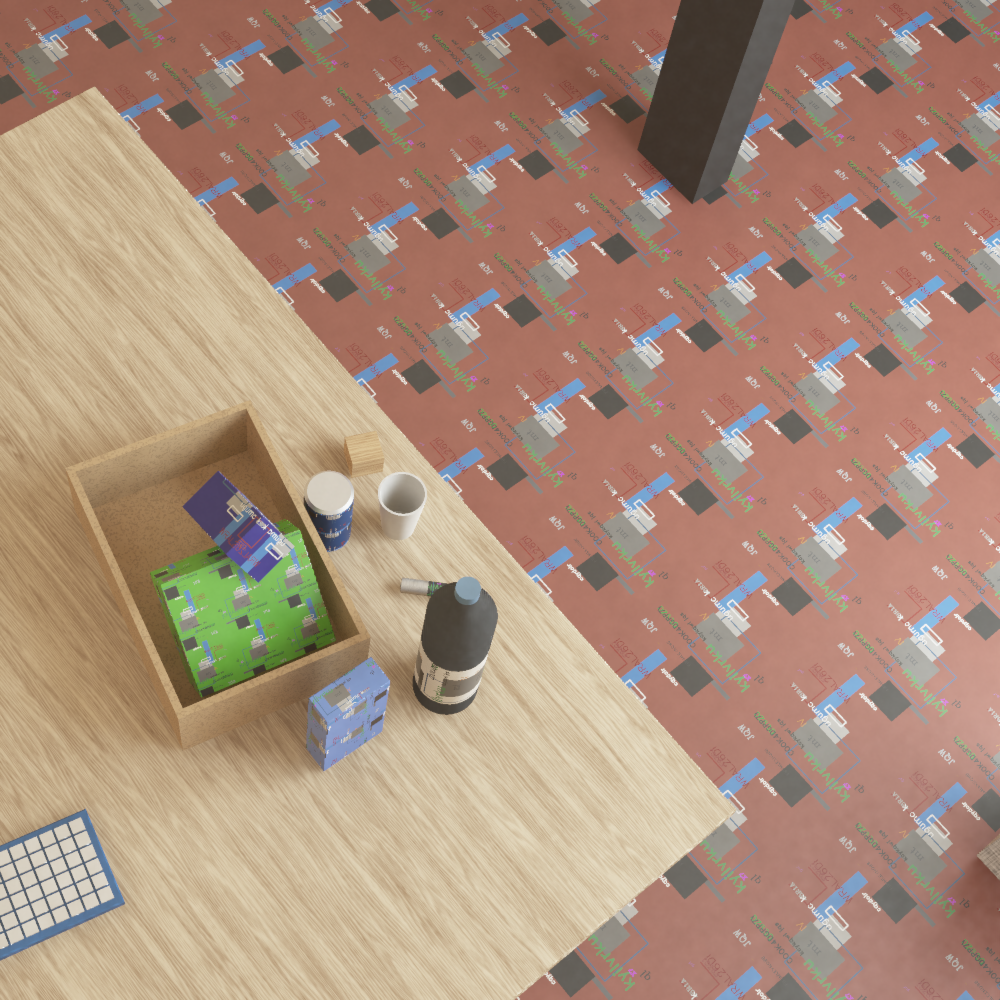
Estimate the distance between the camera and the bottle seen at (454, 646). Answer in a sentence.
The camera depth at the bottle seen at (454, 646) is 2.07 m.
What distance is the battery seen at (419, 586) from the camera at? Answer in a sentence.
The photo places the battery seen at (419, 586) at a depth of 2.33 m.
Estimate depth: the box seen at (241, 614). Tell me briefly.
The box seen at (241, 614) sits 2.19 m from the camera.
distance the box seen at (241, 614) and the battery seen at (419, 586)
Answer in a sentence.
Measured in 3D, the distance from the box seen at (241, 614) to the battery seen at (419, 586) is 0.26 m.
Is the spot at pixel (481, 561) in excess of 1.5 m from the lens?
Yes.
